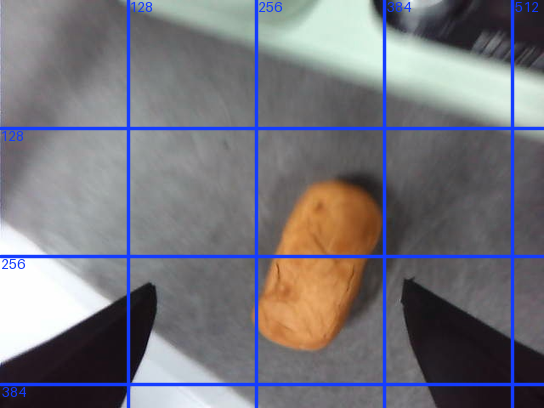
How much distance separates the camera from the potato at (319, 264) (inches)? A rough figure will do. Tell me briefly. Roughly 7 inches from the viewpoint.
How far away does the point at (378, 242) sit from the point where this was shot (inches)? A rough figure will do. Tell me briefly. Depth: 9 inches.
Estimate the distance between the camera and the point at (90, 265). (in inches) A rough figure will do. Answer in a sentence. I'd estimate 12 inches.
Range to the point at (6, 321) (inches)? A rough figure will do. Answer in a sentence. It's about 13 inches away.
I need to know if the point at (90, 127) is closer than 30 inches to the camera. Yes.
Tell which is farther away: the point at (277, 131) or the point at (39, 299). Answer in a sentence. That's the point at (39, 299).
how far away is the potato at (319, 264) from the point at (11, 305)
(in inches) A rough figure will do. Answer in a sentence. It comes to 12 inches.
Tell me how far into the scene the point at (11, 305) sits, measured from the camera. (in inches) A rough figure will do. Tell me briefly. Maybe 13 inches.
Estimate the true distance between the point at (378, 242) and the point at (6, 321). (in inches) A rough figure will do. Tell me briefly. Somewhere around 13 inches.
